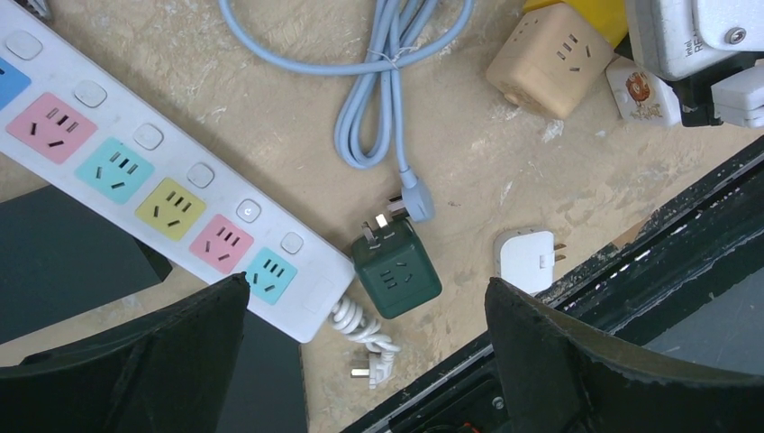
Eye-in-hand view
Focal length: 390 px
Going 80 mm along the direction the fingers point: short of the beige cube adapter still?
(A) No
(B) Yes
B
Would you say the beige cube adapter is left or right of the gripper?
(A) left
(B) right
B
